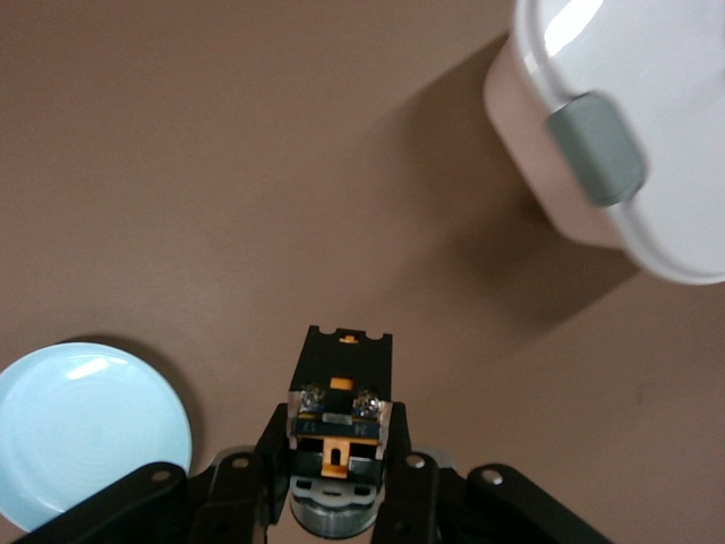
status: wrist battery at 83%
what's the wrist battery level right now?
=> 83%
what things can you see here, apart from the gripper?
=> a plate, a lidded box, and a small electrical part
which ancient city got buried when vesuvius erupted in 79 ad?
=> pompeii was buried, along with nearby herculaneum.
The point at pixel (343, 391) — depth? Answer in a sentence.
=> Seen from the camera, the point at pixel (343, 391) lies at a depth of 12.2 centimeters.
Range to the blue plate at pixel (86, 431)? Answer in a sentence.
=> As far as I can tell, the blue plate at pixel (86, 431) is 39.5 centimeters from the camera.
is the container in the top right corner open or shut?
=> it's shut, with its lid on.
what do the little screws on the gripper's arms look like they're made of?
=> shiny metal, probably steel
